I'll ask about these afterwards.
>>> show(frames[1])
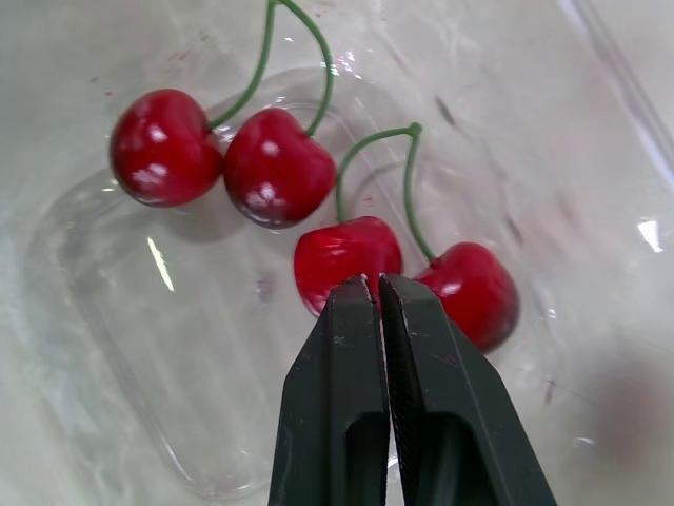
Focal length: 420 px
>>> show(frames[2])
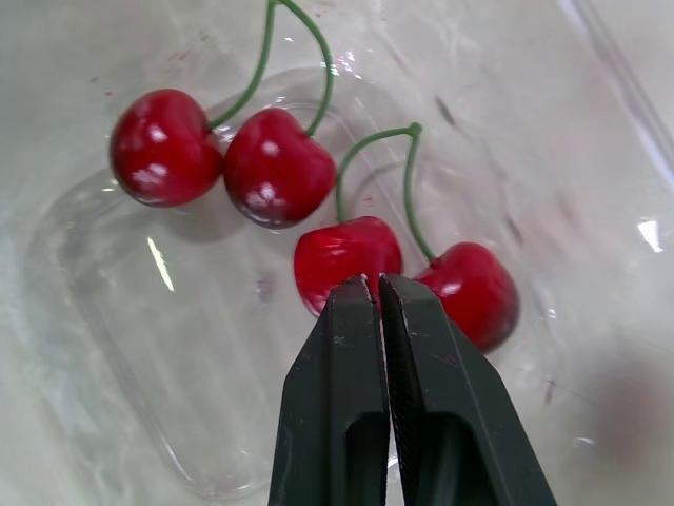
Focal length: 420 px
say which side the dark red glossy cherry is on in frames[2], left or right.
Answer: left
